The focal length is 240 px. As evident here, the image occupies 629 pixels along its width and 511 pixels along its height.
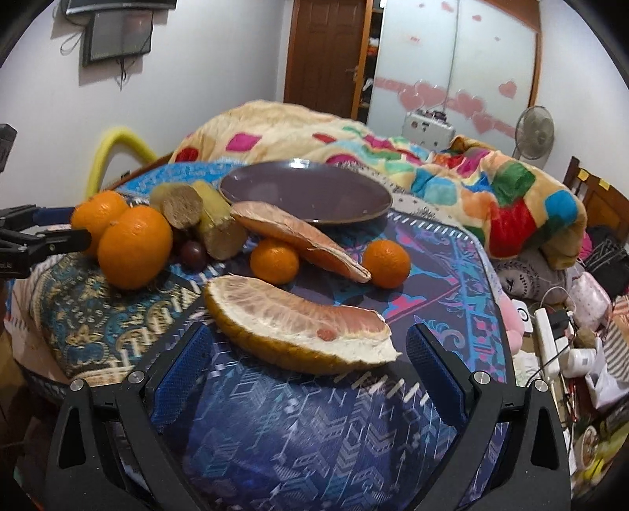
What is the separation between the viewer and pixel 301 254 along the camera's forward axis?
16.2 cm

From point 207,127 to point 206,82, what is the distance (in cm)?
115.5

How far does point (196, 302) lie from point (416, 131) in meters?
1.752

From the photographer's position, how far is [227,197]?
22.8 cm

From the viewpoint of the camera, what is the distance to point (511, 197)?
0.458 meters

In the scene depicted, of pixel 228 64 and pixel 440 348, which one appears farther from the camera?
pixel 228 64

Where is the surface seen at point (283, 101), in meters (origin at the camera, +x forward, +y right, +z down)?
(2.372, -0.272, -1.849)

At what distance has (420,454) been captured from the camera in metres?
0.081

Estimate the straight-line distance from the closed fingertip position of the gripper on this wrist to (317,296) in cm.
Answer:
3.6

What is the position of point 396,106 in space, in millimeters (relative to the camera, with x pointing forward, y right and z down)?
(1598, 729, -1262)

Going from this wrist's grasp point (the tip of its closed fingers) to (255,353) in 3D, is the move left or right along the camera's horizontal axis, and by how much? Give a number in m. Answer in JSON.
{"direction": "left", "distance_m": 0.027}

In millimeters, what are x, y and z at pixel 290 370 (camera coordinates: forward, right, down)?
(117, -9, 57)

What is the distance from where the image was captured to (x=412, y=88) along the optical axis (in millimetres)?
1456

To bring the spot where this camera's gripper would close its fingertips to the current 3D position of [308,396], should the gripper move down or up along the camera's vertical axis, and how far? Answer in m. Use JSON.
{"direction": "down", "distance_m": 0.030}

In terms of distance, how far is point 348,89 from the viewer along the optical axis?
6.777ft

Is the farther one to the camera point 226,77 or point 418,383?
point 226,77

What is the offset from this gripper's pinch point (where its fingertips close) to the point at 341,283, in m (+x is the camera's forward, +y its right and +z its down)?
(0.046, 0.023, -0.020)

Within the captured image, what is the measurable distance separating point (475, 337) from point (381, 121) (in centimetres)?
205.2

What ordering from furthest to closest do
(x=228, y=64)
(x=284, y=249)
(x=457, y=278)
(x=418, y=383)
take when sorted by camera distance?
(x=228, y=64) → (x=457, y=278) → (x=284, y=249) → (x=418, y=383)

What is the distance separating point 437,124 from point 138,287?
178.7 centimetres

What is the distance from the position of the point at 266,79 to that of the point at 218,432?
9.160ft

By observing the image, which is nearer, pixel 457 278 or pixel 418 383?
pixel 418 383

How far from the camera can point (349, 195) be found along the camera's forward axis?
28.2 centimetres

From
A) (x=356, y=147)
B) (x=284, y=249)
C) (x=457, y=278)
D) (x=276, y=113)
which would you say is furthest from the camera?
(x=276, y=113)

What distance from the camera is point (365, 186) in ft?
0.971

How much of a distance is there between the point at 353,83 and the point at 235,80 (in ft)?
3.957

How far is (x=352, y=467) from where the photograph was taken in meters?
0.079
